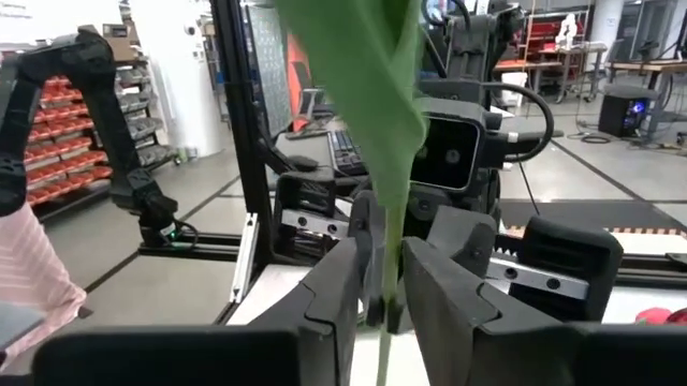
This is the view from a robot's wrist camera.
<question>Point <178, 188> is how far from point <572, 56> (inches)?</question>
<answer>215.9 inches.</answer>
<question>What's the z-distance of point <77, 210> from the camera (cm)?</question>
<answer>317.2 centimeters.</answer>
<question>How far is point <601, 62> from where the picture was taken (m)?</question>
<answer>4.813 meters.</answer>
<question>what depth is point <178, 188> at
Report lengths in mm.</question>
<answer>3464 millimeters.</answer>
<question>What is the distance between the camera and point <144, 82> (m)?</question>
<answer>3.707 meters.</answer>
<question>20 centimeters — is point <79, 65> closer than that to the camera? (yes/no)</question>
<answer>No.</answer>
